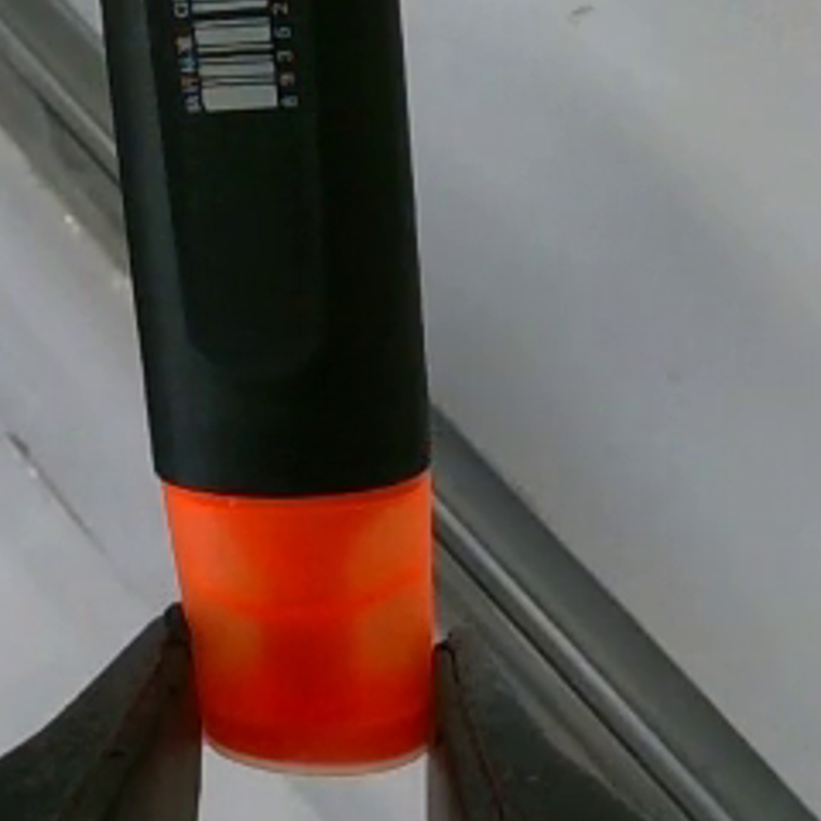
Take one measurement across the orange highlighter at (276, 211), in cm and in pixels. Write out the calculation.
Actual span ≈ 2.5 cm
Opposite edges: (129, 226), (412, 199)
Apparent span = √((412 − 129)² + (226 − 199)²) = 284 px
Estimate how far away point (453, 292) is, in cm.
31.0
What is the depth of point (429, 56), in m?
0.283
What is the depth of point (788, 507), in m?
0.264
